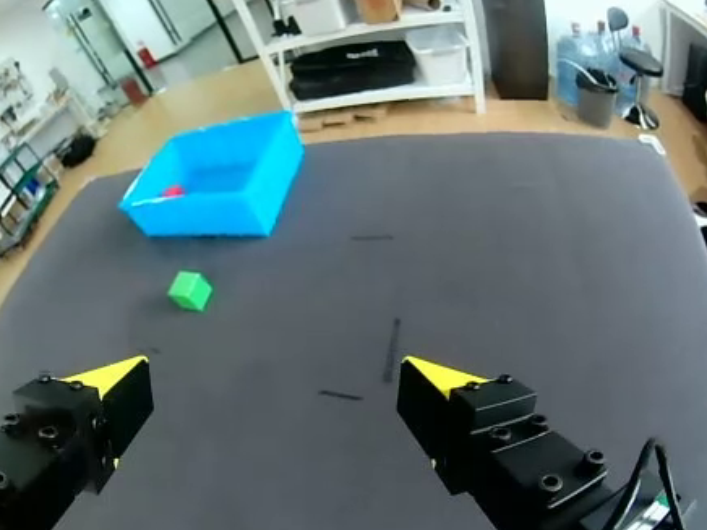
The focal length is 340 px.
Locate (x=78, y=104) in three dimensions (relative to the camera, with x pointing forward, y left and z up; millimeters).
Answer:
(2905, 3336, 2020)

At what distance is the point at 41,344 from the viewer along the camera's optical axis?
365 millimetres

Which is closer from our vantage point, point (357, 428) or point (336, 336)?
point (357, 428)

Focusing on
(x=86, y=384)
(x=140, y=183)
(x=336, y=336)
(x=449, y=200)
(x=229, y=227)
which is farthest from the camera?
(x=140, y=183)

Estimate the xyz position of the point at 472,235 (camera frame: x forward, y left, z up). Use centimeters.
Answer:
(32.8, -12.0, 2.7)

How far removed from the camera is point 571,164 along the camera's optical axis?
0.35 metres

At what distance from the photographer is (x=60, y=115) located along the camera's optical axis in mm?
2846

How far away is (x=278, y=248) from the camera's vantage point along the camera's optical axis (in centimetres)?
37.7

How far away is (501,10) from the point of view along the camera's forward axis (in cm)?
124.2

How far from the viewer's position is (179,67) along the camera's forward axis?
3214 millimetres

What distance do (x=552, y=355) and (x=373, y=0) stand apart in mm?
1585

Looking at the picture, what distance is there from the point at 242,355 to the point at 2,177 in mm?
4129

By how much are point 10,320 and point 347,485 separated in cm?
70.6

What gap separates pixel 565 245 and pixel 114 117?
5.04 m

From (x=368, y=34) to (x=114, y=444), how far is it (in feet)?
7.24

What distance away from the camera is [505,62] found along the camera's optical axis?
147.5cm

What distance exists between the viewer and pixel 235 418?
0.27 meters

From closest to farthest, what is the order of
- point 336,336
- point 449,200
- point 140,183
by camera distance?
point 336,336
point 449,200
point 140,183

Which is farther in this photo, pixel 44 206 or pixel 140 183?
pixel 44 206

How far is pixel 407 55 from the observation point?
5.282ft

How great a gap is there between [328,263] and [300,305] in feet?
0.17

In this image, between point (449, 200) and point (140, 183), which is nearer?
point (449, 200)

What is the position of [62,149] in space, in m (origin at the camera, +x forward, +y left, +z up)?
(2.840, 3.422, 1.377)
